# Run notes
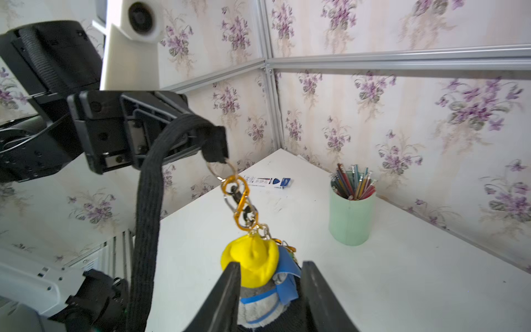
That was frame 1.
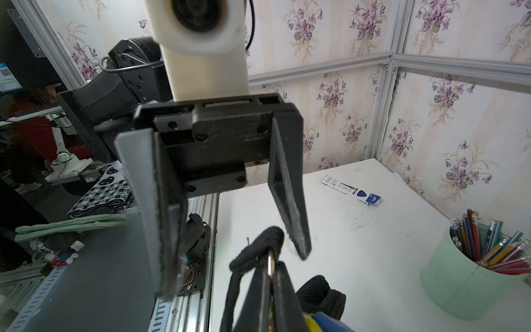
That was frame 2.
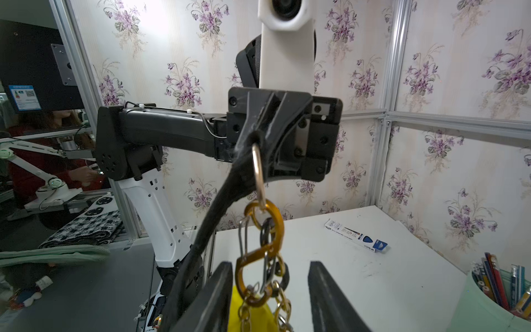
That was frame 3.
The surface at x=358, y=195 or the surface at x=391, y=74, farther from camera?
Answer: The surface at x=358, y=195.
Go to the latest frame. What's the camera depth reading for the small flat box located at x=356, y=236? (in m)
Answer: 0.649 meters.
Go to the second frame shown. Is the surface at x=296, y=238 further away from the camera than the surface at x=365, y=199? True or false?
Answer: False.
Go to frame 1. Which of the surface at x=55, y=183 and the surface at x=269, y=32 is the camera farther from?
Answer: The surface at x=269, y=32.
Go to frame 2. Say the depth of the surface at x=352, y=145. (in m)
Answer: 0.842 meters.
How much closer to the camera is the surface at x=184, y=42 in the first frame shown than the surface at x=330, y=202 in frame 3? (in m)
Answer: 0.244 meters.
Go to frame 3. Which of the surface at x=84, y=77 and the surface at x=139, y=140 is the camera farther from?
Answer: The surface at x=84, y=77.
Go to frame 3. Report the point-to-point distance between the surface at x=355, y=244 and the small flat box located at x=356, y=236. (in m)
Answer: 0.032 meters.
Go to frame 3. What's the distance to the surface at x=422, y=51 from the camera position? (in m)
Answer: 0.608 meters.
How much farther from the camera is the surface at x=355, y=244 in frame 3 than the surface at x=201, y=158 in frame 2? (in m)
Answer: 0.493 meters.
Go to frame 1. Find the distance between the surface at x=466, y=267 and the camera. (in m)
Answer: 0.404 meters.
